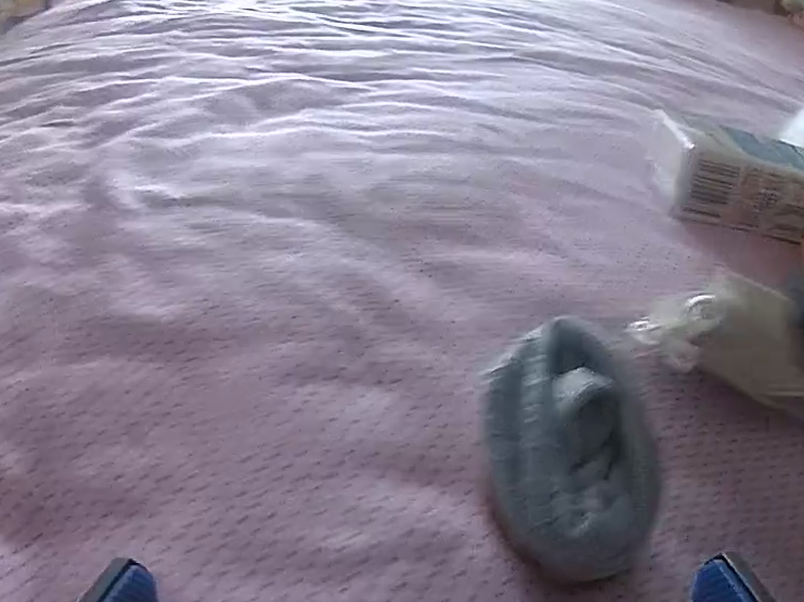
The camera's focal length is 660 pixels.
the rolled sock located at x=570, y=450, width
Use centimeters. 4.0 centimeters.
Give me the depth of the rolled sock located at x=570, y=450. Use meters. 0.140 meters.
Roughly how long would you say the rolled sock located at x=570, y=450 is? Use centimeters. 6.3 centimeters.
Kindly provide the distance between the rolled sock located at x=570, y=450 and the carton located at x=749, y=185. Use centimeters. 21.9 centimeters.
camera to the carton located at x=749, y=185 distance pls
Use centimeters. 28.3 centimeters.
